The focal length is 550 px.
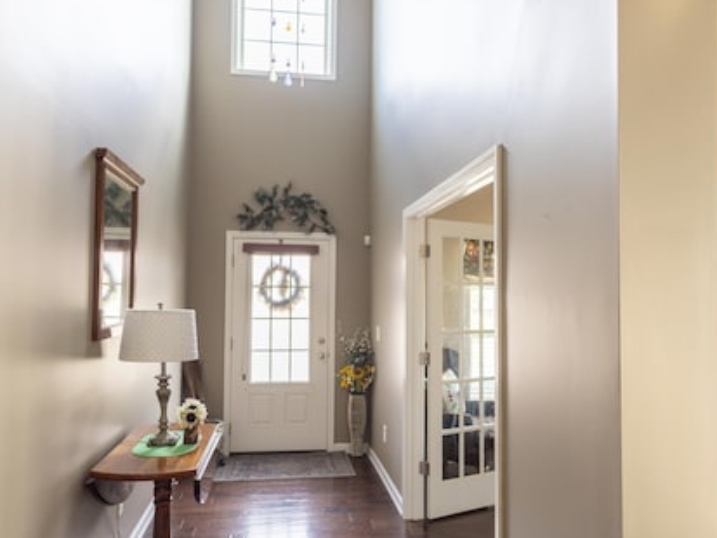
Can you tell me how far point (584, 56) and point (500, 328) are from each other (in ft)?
3.23

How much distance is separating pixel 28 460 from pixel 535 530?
1.74m

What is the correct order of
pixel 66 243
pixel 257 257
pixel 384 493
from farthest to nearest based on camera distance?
pixel 257 257 → pixel 384 493 → pixel 66 243

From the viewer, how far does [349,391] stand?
17.2ft

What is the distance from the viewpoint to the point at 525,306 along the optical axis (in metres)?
1.92

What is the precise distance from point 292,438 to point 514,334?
3.82 m

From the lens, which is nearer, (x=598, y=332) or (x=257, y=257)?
(x=598, y=332)

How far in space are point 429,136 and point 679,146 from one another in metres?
2.07

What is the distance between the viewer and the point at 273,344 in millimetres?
5419

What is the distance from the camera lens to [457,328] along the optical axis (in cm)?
379

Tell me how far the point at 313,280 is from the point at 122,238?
8.84ft

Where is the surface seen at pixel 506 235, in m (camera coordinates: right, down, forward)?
(0.55, -0.13, 2.09)

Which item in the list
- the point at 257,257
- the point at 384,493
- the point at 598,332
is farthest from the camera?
the point at 257,257

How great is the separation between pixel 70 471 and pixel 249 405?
3.08 meters

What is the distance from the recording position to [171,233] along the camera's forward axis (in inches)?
176

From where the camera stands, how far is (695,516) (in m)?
1.37

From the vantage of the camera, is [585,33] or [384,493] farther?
[384,493]

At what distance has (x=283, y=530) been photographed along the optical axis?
348 cm

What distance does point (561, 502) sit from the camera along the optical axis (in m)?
1.65

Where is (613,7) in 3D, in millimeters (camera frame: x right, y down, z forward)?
(649, -665, 1435)

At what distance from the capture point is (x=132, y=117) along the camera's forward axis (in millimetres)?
3312

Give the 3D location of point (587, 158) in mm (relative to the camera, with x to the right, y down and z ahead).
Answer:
(626, -301, 1533)
